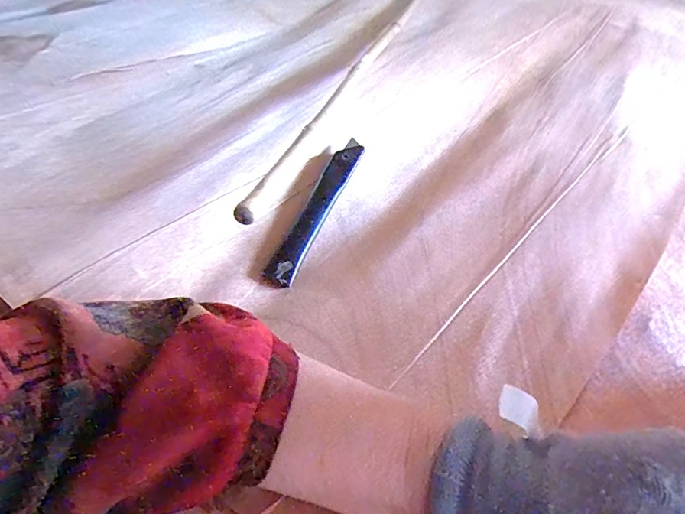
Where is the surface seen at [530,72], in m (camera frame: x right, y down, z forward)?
(0.235, -0.231, 0.544)

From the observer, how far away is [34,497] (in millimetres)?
181

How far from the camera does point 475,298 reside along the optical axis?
0.959 ft

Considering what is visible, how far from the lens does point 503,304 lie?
286 millimetres

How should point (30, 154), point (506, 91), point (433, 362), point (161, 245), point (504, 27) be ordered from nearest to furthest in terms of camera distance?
1. point (433, 362)
2. point (161, 245)
3. point (30, 154)
4. point (506, 91)
5. point (504, 27)

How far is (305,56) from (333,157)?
203 millimetres

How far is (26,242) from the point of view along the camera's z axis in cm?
30.5

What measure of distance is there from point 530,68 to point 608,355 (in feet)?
1.397

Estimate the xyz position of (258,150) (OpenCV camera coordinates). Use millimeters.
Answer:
(-76, -97, 393)

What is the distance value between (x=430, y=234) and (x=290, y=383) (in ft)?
0.627

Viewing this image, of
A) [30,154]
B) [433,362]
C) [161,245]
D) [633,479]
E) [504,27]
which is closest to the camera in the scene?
[633,479]

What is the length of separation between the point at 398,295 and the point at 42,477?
0.217m

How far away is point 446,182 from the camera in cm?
39.9

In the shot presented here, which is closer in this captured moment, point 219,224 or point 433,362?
point 433,362

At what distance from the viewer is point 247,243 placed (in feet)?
1.137

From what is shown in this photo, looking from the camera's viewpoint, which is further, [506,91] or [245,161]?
[506,91]

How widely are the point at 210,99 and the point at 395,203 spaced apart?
235mm

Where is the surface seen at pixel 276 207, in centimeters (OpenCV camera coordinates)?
(-5.6, -4.2, 37.0)

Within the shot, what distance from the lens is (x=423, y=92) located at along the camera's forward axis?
488 millimetres

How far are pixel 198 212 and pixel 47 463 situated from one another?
0.669ft

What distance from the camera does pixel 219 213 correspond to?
34.7 cm

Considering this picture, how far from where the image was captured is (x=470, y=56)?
553 millimetres

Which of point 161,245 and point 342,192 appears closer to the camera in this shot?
point 161,245
